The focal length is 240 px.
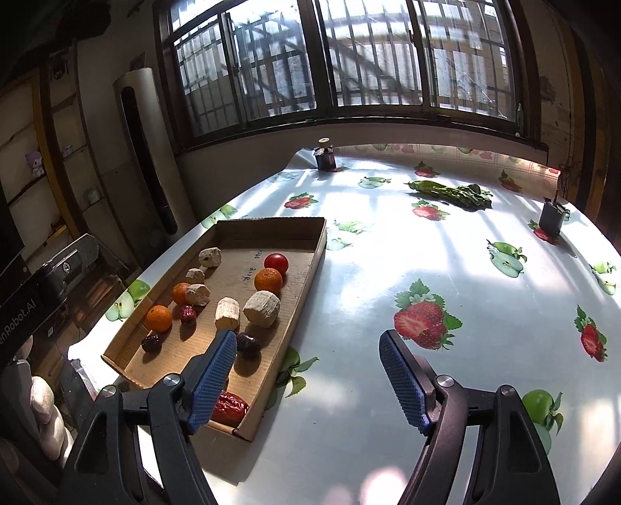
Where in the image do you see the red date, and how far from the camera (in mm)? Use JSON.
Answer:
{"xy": [231, 408], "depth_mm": 155}

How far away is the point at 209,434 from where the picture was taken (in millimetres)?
156

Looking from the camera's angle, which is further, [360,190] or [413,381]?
[360,190]

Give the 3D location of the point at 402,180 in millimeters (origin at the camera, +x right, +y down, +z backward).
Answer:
(237, -218, -530)

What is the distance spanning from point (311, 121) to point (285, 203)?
1.014 meters

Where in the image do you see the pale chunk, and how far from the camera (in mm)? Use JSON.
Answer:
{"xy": [262, 308], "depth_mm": 226}

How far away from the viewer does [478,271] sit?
25.2 centimetres

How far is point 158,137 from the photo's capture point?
54.50 inches

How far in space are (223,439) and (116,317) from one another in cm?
26.2

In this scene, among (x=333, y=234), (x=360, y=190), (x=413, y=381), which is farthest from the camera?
(x=360, y=190)

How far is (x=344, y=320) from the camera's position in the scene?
23.8 cm

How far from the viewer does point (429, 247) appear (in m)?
0.307

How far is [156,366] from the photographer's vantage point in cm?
21.4

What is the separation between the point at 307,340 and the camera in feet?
0.741

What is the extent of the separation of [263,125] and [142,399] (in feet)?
5.720

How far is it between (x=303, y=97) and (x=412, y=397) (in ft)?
5.394

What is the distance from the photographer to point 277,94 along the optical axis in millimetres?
1290

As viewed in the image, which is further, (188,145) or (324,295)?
(188,145)

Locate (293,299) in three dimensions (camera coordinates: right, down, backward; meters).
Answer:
(-0.015, 0.036, -0.272)
